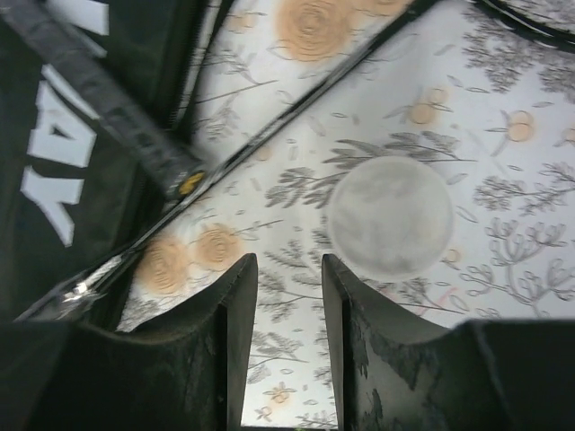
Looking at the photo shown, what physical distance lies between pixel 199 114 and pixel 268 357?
6.03 inches

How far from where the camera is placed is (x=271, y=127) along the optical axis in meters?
0.20

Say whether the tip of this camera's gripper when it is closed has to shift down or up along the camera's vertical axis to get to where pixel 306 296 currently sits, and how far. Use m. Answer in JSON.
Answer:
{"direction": "down", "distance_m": 0.026}

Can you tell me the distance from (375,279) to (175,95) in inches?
6.22

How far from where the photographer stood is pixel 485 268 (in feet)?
0.59

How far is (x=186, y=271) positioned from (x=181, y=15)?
151 mm

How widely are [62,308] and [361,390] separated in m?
0.20

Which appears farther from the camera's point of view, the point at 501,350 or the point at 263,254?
the point at 263,254

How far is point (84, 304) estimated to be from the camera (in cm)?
20.3

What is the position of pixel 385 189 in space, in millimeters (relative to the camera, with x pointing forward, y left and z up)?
(190, -51, 16)

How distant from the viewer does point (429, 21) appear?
178 mm

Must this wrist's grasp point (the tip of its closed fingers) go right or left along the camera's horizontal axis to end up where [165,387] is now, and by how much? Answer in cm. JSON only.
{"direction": "left", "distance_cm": 1.7}

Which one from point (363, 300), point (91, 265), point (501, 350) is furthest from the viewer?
point (91, 265)

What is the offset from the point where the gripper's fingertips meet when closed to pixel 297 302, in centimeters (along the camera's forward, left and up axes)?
(5.7, -0.6, -2.9)

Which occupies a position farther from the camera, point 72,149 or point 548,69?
point 72,149

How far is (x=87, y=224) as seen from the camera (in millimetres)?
225

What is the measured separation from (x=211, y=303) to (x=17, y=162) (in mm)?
230

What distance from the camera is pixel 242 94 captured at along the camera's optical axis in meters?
0.20

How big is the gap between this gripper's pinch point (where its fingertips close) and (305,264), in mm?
56

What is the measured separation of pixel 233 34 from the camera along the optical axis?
0.20m

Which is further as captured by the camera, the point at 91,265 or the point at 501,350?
the point at 91,265

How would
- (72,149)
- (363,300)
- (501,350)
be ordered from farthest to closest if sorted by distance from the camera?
(72,149), (363,300), (501,350)

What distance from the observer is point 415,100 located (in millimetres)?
183

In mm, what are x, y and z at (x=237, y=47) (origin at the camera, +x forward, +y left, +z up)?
(202, 31, 100)

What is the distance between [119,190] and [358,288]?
0.582 ft

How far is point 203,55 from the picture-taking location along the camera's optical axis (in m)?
0.21

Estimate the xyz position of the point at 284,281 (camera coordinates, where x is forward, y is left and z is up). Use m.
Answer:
(0.207, 0.004, -0.037)
